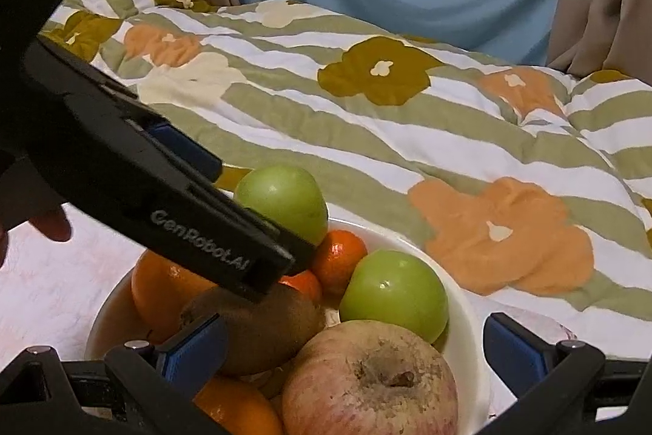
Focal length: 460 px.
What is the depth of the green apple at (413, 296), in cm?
22.8
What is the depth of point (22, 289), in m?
0.251
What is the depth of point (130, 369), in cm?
8.0
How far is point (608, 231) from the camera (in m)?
0.574
